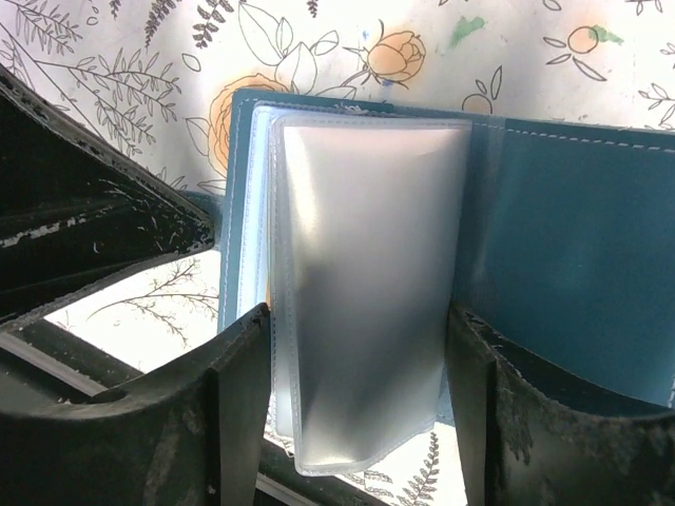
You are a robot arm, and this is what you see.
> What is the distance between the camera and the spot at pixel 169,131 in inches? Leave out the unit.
7.1
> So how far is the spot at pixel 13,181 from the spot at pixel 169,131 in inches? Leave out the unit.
2.7
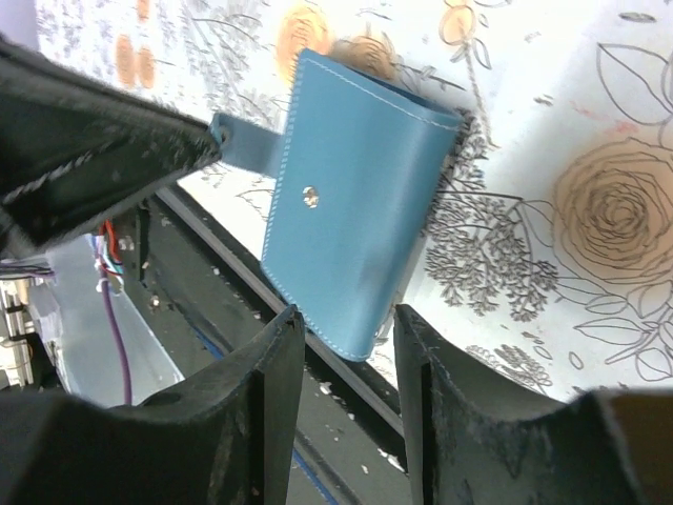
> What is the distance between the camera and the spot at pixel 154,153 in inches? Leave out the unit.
7.2
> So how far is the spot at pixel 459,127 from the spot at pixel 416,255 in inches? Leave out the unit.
2.1
